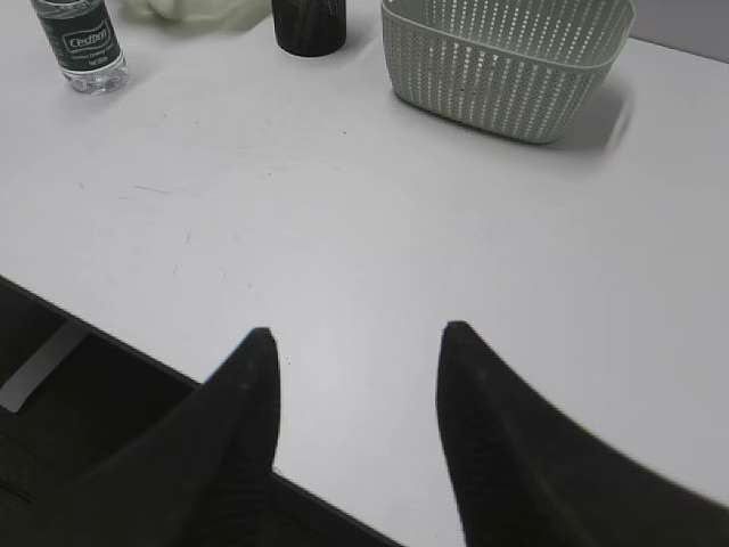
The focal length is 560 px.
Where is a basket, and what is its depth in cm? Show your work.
Pixel: (507, 58)
Edge pixels: (388, 72), (608, 72)
Apparent size = 608 − 388 = 220 px
Actual size ≈ 19.3 cm
Distance = focal length × actual size / apparent size = 560 × 19.3 / 220 = 49.1 cm
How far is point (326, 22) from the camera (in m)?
0.579
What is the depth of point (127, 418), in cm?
108.6
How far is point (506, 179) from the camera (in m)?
0.487
